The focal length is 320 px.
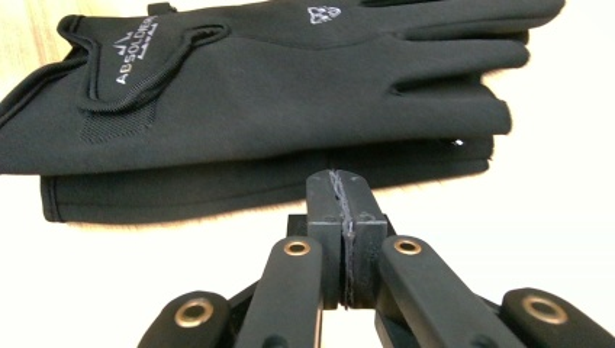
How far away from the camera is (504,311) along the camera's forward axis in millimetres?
54

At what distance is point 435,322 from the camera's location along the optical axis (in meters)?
0.048

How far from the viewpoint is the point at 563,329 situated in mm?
47

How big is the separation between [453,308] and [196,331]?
0.135ft

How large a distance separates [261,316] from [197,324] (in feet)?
0.037

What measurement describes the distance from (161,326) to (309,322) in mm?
24

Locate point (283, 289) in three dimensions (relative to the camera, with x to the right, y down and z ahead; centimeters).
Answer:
(-0.4, 2.0, 5.5)

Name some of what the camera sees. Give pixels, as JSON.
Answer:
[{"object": "gloves", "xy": [290, 87]}]

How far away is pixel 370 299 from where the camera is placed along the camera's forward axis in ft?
0.247

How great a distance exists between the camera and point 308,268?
0.060m

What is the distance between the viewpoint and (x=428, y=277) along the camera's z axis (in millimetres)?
57

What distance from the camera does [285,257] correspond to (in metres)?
0.064

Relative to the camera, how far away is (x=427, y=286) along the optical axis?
0.055 meters

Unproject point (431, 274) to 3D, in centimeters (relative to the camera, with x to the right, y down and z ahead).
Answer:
(2.3, 1.9, 5.8)
